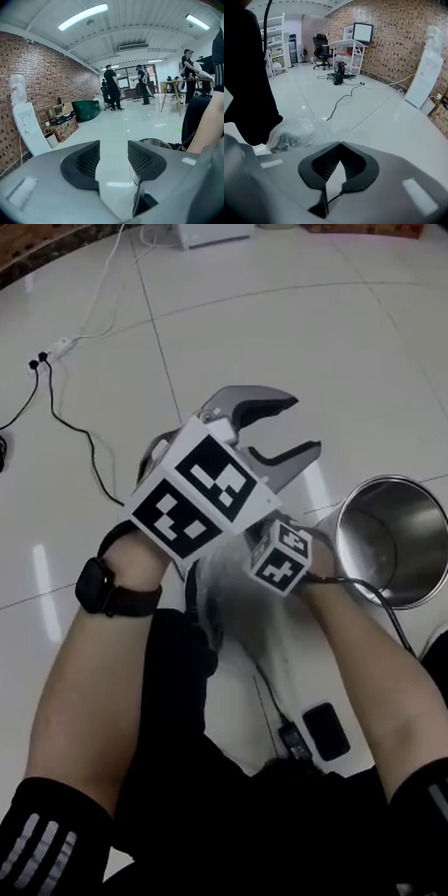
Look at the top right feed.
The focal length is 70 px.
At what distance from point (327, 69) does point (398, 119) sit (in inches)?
80.07

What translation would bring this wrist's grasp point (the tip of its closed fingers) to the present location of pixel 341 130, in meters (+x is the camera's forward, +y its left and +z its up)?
(0.271, -0.033, -0.058)

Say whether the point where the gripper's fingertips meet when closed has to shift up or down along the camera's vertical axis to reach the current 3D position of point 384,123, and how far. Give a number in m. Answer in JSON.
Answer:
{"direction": "down", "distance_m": 0.041}

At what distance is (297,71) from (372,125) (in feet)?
7.338

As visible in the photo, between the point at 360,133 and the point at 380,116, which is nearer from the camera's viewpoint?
the point at 360,133

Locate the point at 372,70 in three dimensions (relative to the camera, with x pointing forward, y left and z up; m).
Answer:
(1.294, -0.886, 1.005)

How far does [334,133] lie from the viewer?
36.1cm

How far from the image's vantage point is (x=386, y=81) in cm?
115.0

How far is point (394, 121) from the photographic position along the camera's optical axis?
0.434 meters

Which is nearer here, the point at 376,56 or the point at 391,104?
the point at 391,104

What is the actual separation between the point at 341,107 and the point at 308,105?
27.5 cm

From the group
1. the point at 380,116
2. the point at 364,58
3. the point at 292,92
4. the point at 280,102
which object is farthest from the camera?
the point at 364,58

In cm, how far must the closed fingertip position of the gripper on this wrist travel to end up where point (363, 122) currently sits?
36.8

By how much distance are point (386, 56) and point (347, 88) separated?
1.231 m

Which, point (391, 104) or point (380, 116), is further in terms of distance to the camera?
point (391, 104)

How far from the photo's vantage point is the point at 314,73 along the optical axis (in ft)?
4.570

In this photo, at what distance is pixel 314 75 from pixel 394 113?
1477mm

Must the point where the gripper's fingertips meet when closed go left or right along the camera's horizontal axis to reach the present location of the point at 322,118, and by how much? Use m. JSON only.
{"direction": "left", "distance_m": 0.091}

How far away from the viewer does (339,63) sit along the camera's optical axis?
42.96 inches

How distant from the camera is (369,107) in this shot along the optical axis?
548 millimetres

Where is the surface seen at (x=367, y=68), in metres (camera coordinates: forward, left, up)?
(1.384, -0.785, 1.099)

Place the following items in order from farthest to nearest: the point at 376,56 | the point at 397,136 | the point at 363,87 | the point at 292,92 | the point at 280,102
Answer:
the point at 376,56 > the point at 363,87 > the point at 292,92 > the point at 280,102 > the point at 397,136

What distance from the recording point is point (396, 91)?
0.934 metres

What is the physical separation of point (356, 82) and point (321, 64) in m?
1.466

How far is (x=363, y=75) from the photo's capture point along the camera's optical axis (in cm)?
151.2

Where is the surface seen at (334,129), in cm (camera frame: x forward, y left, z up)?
(38.3, 1.0, -10.2)

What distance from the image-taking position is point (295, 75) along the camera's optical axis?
50.69 inches
